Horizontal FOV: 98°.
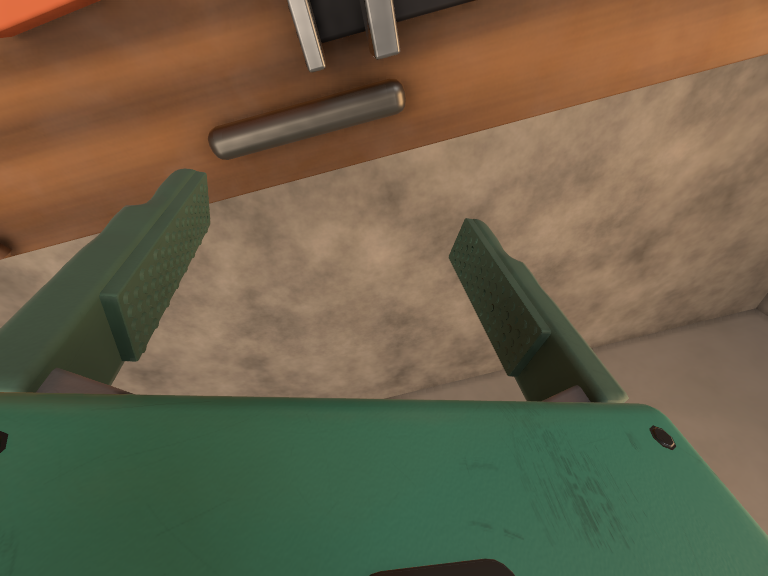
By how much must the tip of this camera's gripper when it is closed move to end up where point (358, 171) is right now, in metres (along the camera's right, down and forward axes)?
(-0.062, -0.333, 0.895)

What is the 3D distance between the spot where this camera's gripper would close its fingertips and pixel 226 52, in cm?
14.4

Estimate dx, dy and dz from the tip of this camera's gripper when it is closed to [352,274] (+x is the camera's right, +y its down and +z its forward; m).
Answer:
(-0.105, -0.024, 1.152)

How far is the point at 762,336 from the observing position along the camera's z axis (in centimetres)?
170.9

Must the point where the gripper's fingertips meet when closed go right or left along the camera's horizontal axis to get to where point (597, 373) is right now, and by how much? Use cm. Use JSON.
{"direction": "right", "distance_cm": 7.2}

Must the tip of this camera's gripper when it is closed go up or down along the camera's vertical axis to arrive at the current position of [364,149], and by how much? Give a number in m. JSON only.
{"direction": "up", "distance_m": 0.072}

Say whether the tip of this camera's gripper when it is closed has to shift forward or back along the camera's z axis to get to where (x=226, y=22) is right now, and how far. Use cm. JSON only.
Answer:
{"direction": "forward", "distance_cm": 4.5}

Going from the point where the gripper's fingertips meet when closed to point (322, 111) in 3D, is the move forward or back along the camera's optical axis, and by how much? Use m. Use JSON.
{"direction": "forward", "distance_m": 0.063}

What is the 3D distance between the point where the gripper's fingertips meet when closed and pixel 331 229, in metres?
1.04

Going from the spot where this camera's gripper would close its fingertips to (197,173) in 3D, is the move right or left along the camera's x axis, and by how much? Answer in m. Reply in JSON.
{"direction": "left", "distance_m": 0.050}

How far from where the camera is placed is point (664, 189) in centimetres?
124.0

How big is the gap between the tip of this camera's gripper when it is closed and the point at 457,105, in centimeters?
15.0

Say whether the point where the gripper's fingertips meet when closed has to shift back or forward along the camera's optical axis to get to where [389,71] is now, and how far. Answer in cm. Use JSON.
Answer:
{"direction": "forward", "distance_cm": 7.1}

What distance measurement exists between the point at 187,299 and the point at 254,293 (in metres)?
0.24

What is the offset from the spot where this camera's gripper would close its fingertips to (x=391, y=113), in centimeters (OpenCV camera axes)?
(2.2, -8.3, 7.1)

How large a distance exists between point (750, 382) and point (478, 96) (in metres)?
2.20

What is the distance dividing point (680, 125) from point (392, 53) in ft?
4.54

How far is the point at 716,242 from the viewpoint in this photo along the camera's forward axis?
1.46 metres

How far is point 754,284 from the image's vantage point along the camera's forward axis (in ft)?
5.54

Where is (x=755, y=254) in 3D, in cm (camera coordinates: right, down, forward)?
(171.5, -15.5, 154.3)
